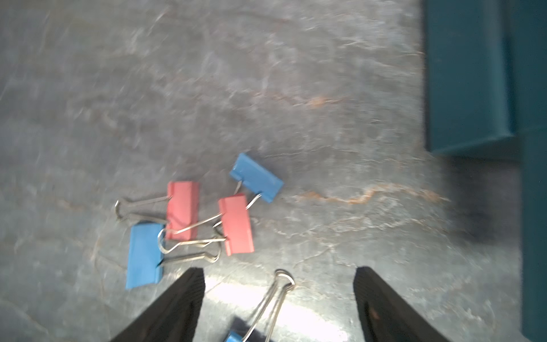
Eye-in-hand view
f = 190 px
Would the pink clip at column 236, row 221 remain out ahead of the end effector after it moves 4.5 centimetres forward?

yes

Figure out whether the blue clip at column 248, row 172 lies left or right of the hand.

left

For alignment with the pink clip at column 236, row 221, what lateral step should the arm take? A rough figure will do.

4 centimetres to the left

Along the gripper's pointing direction, how far is the fingertip plane from the blue clip at column 248, row 172? A rough figure will do.

11 centimetres

